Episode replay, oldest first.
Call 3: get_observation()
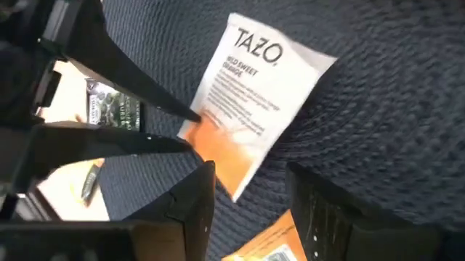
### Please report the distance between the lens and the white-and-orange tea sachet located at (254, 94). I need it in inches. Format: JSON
{"value_in": 4.9}

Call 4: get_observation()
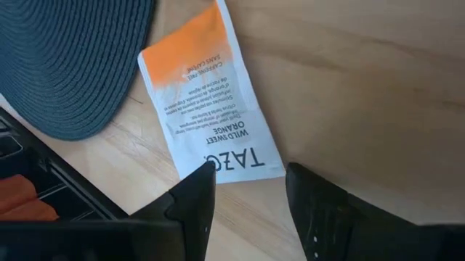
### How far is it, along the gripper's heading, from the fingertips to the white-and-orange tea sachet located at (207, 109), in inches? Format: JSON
{"value_in": 0.2}

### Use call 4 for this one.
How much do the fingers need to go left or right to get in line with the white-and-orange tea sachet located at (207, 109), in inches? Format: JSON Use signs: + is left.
{"left_in": 0.8}

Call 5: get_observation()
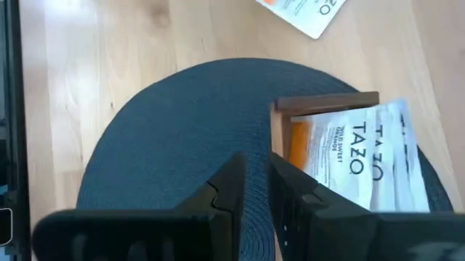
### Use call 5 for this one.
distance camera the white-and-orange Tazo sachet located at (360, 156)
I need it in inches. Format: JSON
{"value_in": 6.1}

